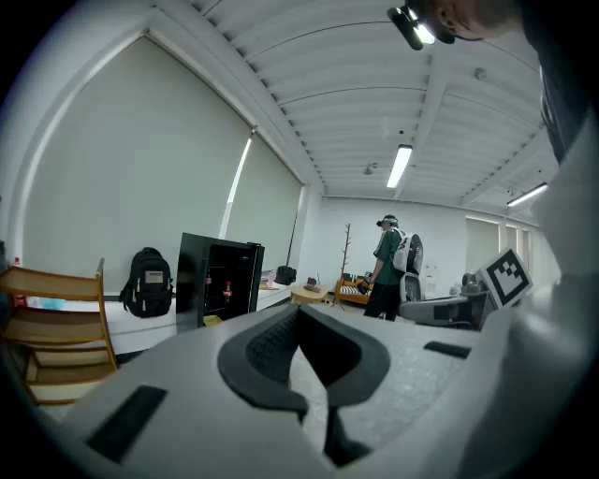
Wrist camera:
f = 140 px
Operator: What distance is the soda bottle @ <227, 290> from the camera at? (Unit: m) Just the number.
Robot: 0.882
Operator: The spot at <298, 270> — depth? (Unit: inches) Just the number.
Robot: 114.7
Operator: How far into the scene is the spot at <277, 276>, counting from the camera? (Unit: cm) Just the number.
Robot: 251.2
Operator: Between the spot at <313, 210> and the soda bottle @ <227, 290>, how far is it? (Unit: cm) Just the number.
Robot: 274.9
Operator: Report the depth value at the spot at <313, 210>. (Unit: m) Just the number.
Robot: 3.287
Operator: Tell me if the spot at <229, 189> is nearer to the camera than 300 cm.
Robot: yes
